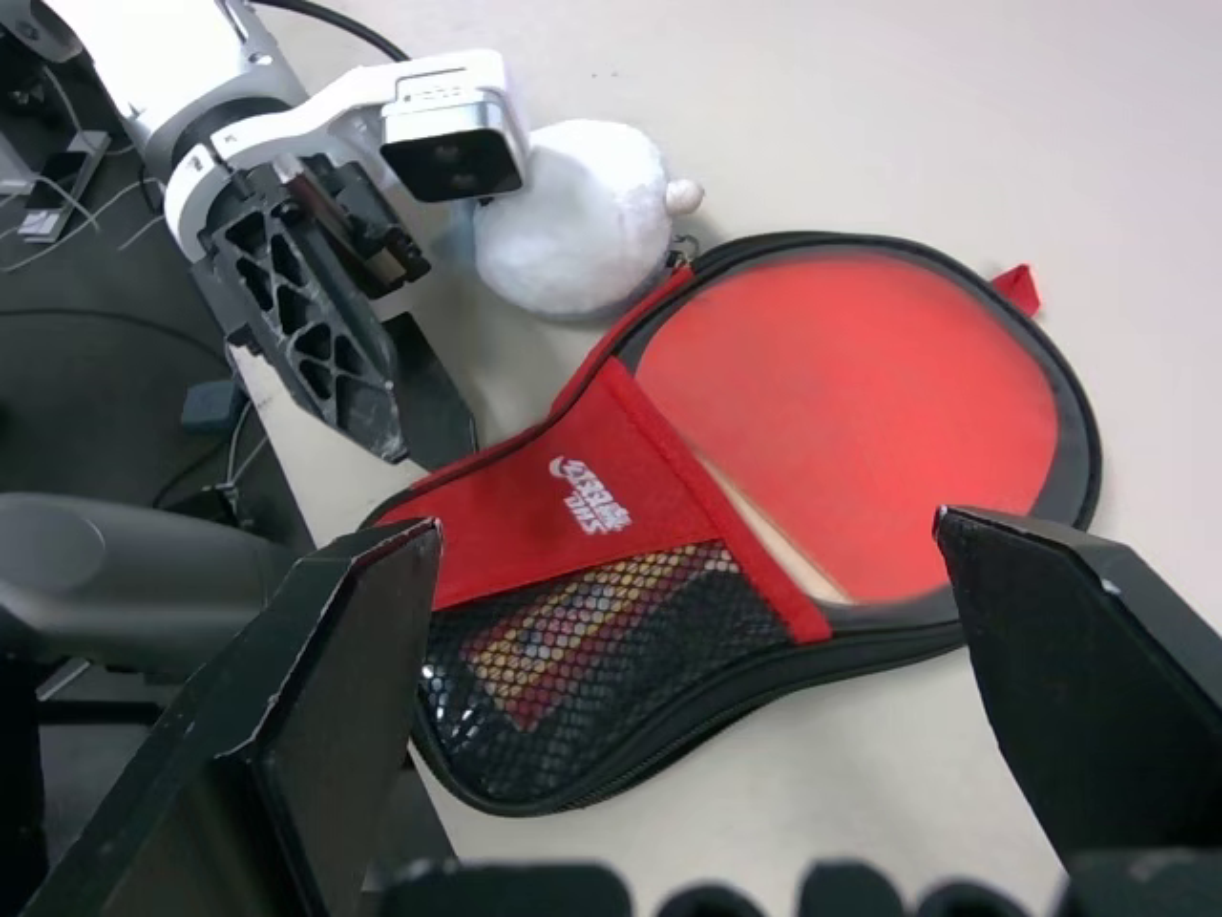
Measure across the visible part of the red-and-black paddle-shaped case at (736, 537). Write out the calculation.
Physical size ≈ 15.0 cm
Edge pixels: (637, 306), (801, 686)
Apparent size = √((801 − 637)² + (686 − 306)²) = 414 px
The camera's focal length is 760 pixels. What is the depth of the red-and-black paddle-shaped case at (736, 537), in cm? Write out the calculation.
Depth = focal length × physical size / apparent size = 760 × 15.0 / 414 = 27.5 cm
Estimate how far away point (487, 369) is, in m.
0.30
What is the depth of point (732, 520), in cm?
24.8
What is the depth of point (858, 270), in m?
0.31
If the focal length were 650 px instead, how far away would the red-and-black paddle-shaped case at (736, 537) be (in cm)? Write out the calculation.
Depth = focal length × physical size / apparent size = 650 × 15.0 / 414 = 23.6 cm
